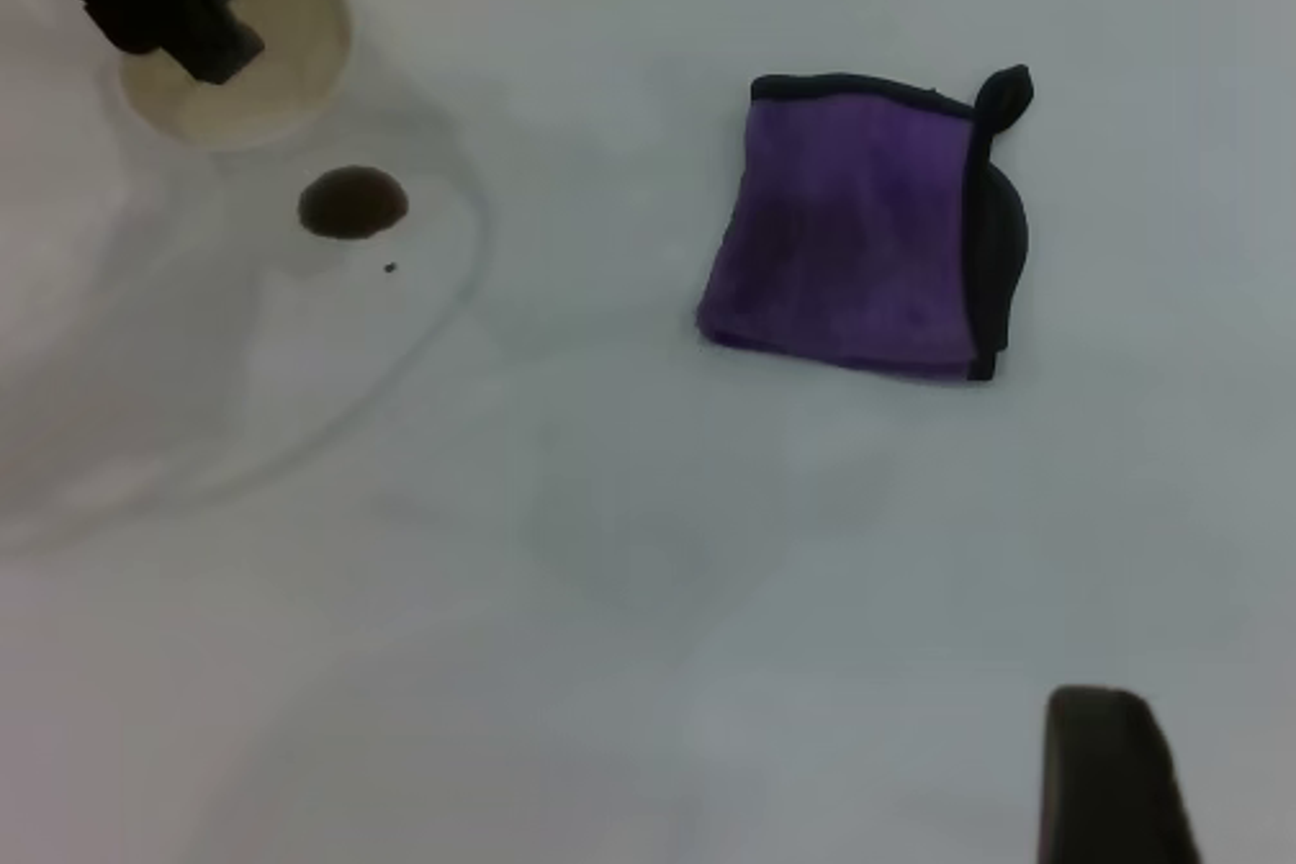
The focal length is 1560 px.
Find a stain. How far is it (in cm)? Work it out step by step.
Position in the image: (351, 201)
Edge pixels: (299, 201), (407, 201)
Size in pixels = 407 - 299 = 108 px
Physical size ≈ 4.0 cm
Distance = focal length × physical size / size in pixels = 1560 × 4.0 / 108 = 57.8 cm
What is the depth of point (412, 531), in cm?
52.2
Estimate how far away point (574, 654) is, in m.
0.50
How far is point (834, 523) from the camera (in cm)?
52.3
